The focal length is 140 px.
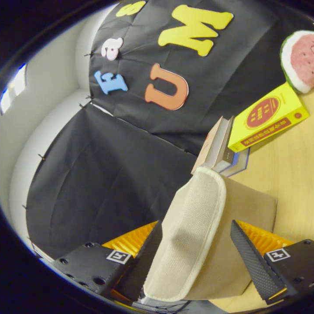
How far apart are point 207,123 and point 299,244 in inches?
33.79

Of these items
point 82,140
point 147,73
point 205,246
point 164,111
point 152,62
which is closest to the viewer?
point 205,246

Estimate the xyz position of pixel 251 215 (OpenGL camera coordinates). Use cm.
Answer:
(11.8, -9.1, -13.8)

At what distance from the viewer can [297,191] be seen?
13.0 centimetres

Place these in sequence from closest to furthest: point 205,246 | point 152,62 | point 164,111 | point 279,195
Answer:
point 205,246 < point 279,195 < point 152,62 < point 164,111

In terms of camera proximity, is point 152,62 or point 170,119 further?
point 170,119

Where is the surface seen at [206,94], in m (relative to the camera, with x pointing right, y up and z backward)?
(0.248, 0.396, -0.666)

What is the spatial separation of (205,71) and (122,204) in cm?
117.4

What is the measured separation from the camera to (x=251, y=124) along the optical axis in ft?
1.060

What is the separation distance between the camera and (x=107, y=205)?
104.4 cm

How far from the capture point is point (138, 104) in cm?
105.6

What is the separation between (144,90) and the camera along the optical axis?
0.913 m

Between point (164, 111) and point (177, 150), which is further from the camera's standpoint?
point (177, 150)

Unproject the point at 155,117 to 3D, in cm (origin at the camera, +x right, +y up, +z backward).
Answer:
(-2.5, 33.9, -104.6)

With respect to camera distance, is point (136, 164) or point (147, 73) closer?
point (147, 73)

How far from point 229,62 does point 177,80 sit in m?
0.328

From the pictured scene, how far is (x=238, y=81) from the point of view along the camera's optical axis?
49.8cm

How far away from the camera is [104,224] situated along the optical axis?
969 mm

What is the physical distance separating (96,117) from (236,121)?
1433 mm

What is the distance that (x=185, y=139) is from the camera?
101.3 cm

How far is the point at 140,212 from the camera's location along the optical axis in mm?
1023

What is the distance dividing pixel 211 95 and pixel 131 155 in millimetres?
817

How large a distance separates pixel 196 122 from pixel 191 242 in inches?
33.23
